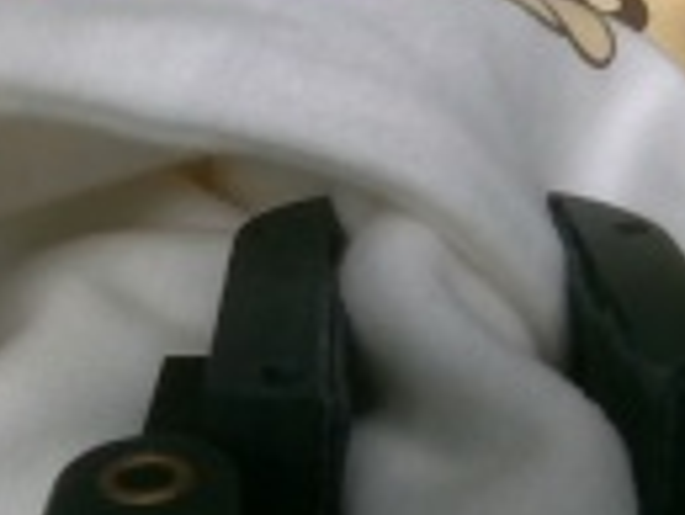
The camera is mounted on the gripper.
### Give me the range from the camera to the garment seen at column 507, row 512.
8.0 cm.

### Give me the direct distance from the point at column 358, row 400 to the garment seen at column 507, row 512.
1.7 cm.

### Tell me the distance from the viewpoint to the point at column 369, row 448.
8.8 cm.

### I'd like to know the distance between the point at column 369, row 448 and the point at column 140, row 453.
2.2 cm.

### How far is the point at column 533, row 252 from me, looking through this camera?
9.6 cm.

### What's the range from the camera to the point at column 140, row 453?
7.1 cm.

